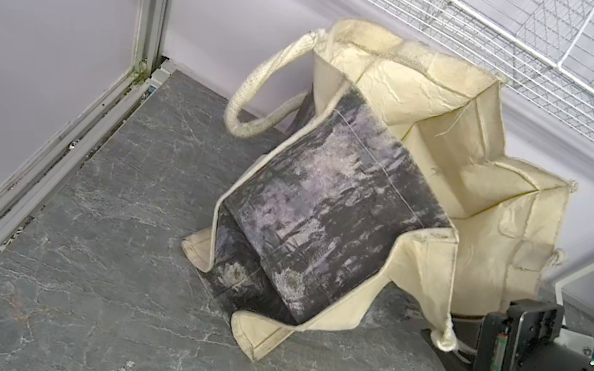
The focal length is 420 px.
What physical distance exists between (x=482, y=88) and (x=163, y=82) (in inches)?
17.15

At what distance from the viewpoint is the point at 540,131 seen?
623 mm

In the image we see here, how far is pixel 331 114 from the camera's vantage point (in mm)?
370

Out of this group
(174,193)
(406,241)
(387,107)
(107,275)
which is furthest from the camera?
(174,193)

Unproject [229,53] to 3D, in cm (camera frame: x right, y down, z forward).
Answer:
(-10.6, -18.7, 66.5)

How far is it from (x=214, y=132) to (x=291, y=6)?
0.634 feet

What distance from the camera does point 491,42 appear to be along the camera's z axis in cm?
40.9

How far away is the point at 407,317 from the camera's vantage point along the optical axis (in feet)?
1.856

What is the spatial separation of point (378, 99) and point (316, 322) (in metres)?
0.232

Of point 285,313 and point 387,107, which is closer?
point 285,313

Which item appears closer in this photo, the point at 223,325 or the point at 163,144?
the point at 223,325

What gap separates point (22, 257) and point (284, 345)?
0.945 ft

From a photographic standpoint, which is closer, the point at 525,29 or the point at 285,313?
the point at 285,313

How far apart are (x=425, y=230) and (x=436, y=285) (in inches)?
1.75

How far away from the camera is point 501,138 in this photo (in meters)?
0.434

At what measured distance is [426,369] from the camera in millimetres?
529

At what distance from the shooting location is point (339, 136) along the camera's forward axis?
0.370 meters

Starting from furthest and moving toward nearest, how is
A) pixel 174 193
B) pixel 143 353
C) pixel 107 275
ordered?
pixel 174 193
pixel 107 275
pixel 143 353

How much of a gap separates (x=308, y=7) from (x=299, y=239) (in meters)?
0.343

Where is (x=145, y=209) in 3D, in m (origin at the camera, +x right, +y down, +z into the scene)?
(-0.183, 0.027, 0.496)

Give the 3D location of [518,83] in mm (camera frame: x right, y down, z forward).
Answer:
(213, -90, 443)

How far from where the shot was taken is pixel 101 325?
0.395m

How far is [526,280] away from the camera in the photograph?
42.5cm
